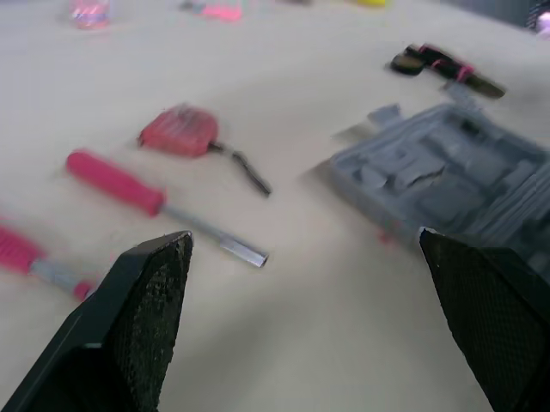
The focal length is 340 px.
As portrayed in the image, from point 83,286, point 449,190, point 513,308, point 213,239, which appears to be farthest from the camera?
point 449,190

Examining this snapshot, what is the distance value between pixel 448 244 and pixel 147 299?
0.073 m

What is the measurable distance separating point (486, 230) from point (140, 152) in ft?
0.900

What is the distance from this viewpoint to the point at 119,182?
0.239 meters

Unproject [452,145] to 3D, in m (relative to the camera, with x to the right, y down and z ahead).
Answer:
(0.172, -0.060, 0.333)

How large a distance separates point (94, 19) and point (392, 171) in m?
0.479

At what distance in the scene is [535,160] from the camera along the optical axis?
12.23 inches

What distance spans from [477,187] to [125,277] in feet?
0.991

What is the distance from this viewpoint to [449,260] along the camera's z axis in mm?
87

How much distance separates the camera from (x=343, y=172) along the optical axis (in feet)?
0.868

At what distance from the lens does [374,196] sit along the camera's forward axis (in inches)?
9.86

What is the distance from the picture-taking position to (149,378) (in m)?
0.068

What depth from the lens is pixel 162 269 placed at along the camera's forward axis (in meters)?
0.078

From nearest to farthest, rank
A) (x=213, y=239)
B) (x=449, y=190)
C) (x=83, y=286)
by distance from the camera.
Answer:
(x=83, y=286)
(x=213, y=239)
(x=449, y=190)

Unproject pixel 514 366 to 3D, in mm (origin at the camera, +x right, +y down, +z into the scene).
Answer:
(45, 31, 64)

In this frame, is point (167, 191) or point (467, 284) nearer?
point (467, 284)

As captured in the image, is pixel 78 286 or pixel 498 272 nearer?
pixel 498 272

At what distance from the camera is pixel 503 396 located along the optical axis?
6.7cm

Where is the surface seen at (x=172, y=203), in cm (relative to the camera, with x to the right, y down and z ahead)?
(-7.7, -0.1, 24.6)

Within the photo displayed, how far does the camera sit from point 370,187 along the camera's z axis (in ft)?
0.895

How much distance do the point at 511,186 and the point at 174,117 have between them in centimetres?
29.7

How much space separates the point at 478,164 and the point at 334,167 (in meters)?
0.151

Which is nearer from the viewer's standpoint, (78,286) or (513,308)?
(513,308)
